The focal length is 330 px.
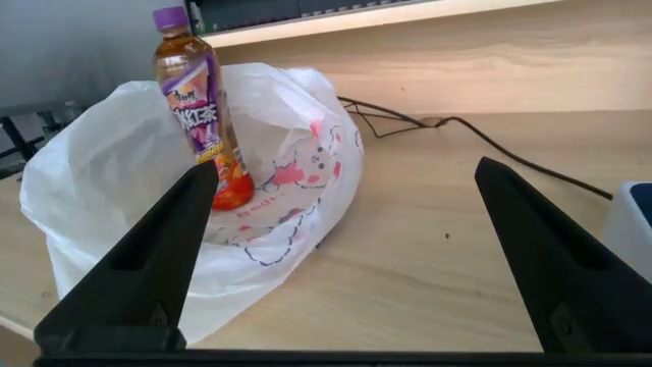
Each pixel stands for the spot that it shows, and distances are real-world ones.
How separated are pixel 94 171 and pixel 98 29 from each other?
37.6 centimetres

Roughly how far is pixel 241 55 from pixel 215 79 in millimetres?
322

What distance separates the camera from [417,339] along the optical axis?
228 millimetres

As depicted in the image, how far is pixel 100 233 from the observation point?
304mm

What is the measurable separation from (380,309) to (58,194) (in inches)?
11.87

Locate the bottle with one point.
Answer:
(198, 112)

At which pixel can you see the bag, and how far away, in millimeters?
(92, 194), 337 millimeters

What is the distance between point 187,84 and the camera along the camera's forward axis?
345 mm

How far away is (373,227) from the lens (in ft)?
1.105

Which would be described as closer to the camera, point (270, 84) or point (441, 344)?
point (441, 344)

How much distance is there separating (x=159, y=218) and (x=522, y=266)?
0.333 ft

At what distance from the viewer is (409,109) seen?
597mm

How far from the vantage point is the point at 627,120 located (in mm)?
431

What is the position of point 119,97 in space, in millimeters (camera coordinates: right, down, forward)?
(-223, -92, 360)

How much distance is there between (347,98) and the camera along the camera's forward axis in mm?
630

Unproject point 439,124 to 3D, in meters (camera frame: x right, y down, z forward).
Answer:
(0.179, -0.090, 0.520)

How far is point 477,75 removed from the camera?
0.528 m

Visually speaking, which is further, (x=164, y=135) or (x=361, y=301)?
(x=164, y=135)
